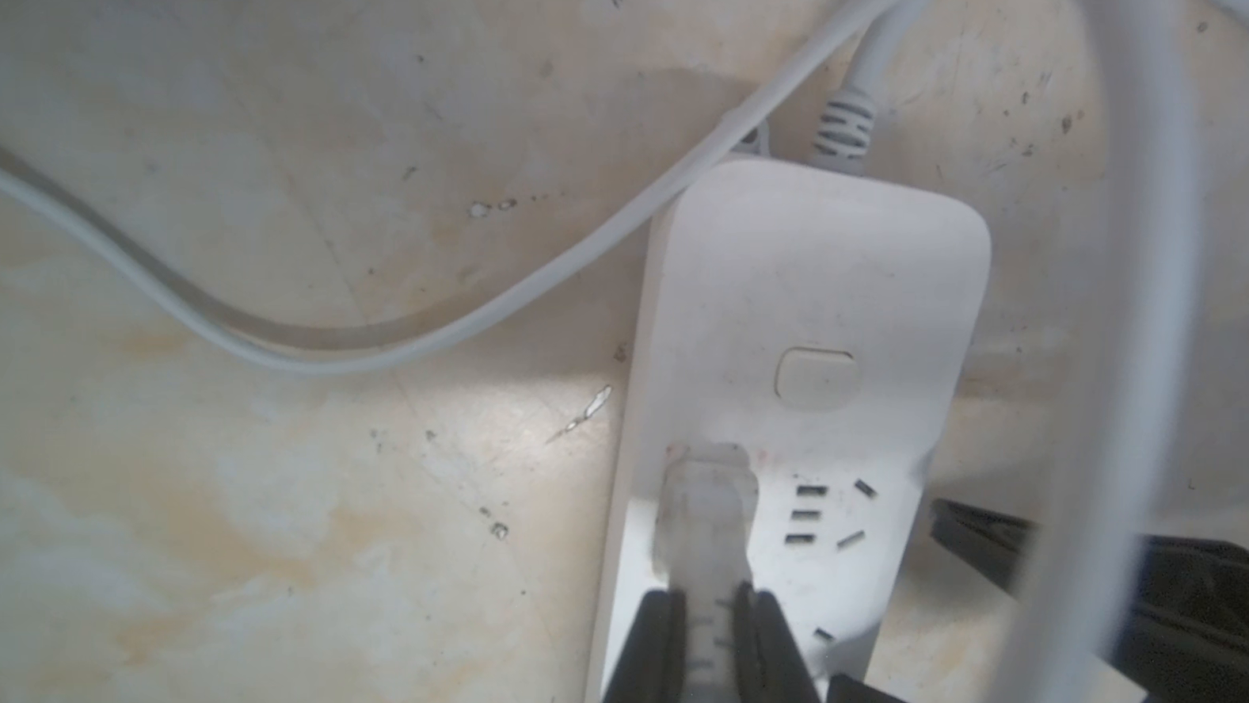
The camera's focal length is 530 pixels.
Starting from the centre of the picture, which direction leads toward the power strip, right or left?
right
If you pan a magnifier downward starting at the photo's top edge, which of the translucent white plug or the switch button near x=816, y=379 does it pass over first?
the switch button
